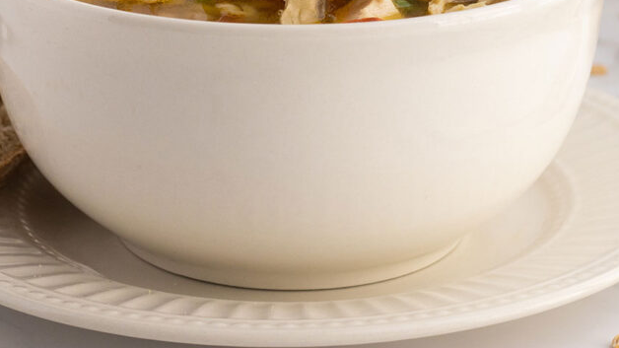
1. What depth would a depth sensor at the camera report for the large white serving bowl at 294,97? Give it in centimetres.
46.8 cm
